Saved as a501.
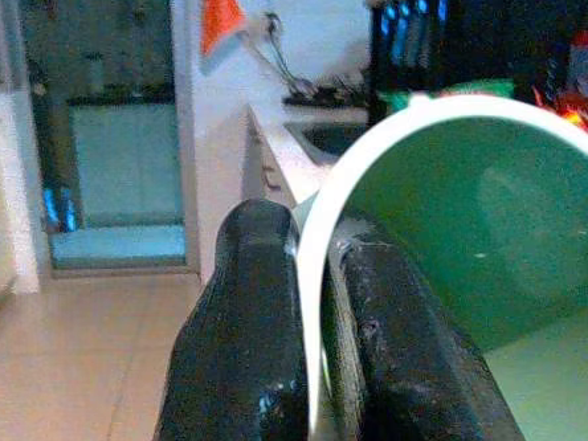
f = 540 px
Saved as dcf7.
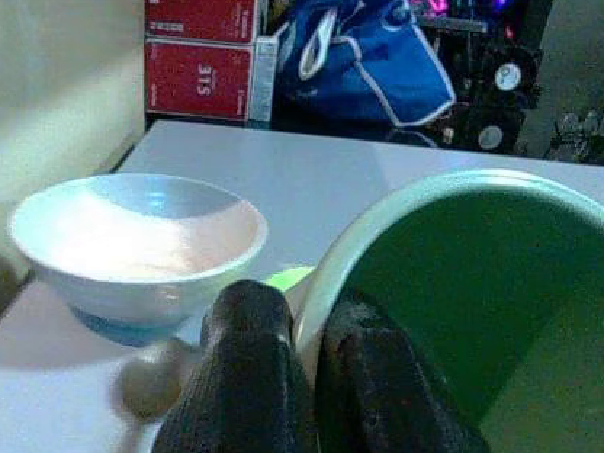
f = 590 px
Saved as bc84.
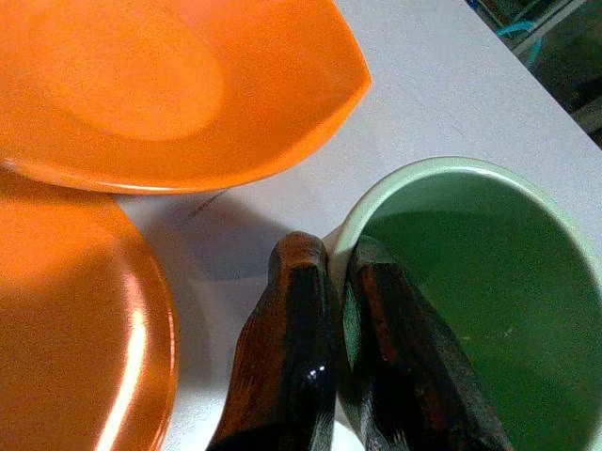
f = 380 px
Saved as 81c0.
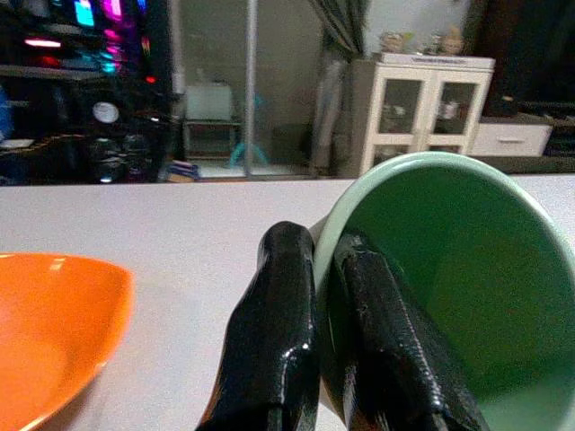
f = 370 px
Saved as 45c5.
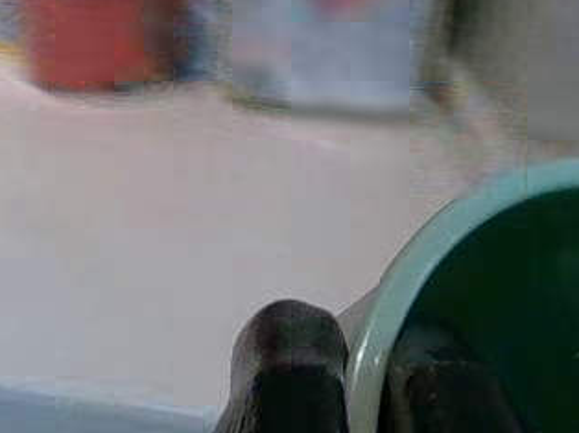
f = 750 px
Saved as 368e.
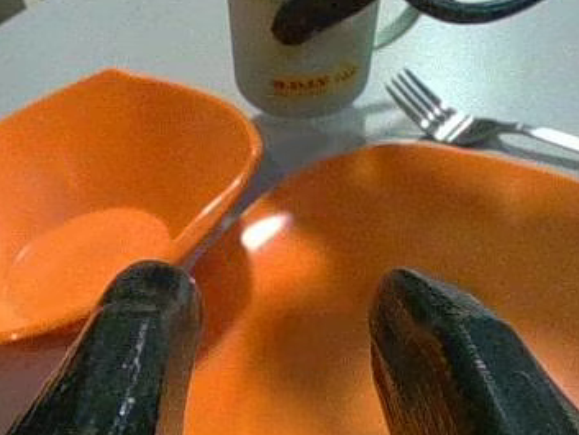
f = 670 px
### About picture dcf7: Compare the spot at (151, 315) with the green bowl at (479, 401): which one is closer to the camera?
the green bowl at (479, 401)

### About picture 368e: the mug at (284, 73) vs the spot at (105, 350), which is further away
the mug at (284, 73)

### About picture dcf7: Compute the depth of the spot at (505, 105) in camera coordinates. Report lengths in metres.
1.091 meters

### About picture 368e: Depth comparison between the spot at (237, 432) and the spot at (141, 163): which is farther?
the spot at (141, 163)

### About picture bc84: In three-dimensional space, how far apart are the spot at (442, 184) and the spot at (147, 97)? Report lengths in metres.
0.142 meters

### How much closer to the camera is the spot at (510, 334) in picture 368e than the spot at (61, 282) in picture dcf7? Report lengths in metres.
0.222 meters

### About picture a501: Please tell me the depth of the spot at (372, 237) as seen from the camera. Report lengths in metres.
0.078 meters

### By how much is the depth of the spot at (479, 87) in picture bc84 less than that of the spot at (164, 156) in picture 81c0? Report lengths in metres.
0.507 meters

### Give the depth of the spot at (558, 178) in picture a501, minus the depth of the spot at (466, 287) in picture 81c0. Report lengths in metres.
-0.026 meters

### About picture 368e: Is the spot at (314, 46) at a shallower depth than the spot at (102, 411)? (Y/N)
N

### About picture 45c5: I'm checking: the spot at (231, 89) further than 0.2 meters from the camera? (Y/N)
Y

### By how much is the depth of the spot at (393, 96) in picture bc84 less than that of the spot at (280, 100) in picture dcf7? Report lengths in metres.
0.627 meters

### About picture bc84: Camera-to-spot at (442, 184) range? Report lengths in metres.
0.103 meters

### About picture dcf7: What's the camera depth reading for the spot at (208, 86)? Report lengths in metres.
0.833 meters

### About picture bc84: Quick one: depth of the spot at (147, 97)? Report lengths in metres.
0.178 meters

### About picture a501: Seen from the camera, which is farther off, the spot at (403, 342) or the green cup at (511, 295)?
the green cup at (511, 295)

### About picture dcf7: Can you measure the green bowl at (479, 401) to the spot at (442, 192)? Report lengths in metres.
0.069 meters

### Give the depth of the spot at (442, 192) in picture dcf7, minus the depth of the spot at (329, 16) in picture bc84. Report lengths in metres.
-0.090 meters

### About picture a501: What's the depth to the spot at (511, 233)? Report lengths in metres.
0.118 meters

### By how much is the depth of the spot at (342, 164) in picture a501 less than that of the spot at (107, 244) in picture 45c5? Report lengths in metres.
0.236 meters

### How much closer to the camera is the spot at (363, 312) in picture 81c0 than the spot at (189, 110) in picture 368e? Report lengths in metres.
0.270 meters

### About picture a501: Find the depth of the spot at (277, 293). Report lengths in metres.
0.067 meters

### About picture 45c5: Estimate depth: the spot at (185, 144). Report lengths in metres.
0.454 meters

